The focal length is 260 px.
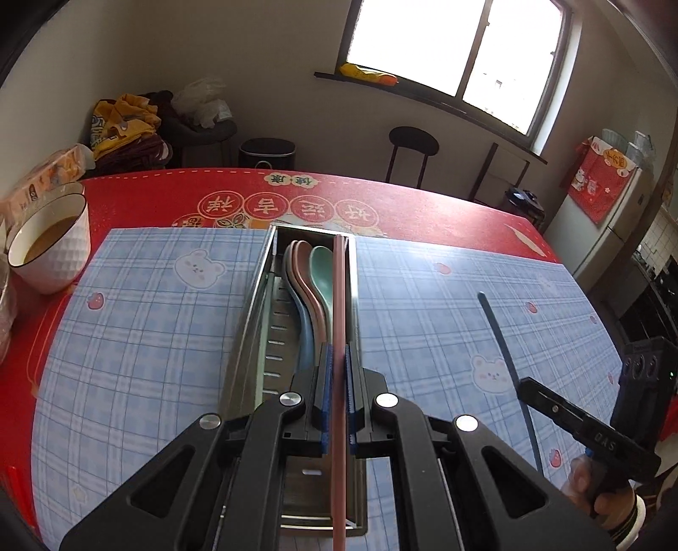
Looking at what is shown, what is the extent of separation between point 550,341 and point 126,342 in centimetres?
54.7

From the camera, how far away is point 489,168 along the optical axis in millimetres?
1251

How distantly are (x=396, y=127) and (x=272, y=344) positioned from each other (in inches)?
46.88

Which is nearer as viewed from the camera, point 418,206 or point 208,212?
point 208,212

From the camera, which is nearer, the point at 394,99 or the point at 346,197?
the point at 346,197

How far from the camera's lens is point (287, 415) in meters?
0.07

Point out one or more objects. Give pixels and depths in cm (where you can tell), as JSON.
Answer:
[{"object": "blue plaid mat", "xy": [424, 305], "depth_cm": 29.7}, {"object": "pink chopstick", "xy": [339, 305]}, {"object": "steel utensil tray", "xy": [254, 305], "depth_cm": 21.6}, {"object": "bin", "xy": [267, 153], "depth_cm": 87.6}, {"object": "black stool", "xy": [414, 137], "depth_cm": 102.5}, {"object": "red tablecloth", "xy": [424, 208], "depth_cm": 48.5}]

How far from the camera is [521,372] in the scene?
0.25 m

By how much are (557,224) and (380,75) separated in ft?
5.14

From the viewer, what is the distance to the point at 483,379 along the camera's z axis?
0.785ft

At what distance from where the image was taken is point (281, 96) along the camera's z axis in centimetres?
88.4

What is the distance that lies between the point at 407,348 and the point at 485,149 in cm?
144.6

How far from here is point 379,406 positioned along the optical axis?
0.250 ft

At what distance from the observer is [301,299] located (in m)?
0.24

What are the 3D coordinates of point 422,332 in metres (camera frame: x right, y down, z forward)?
(0.092, 0.054, 0.269)

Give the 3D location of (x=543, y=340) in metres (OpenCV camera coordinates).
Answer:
(0.315, 0.089, 0.298)

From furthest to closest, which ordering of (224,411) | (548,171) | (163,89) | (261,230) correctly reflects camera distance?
(548,171) > (163,89) > (261,230) > (224,411)

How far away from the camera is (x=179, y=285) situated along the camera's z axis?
24.4 centimetres
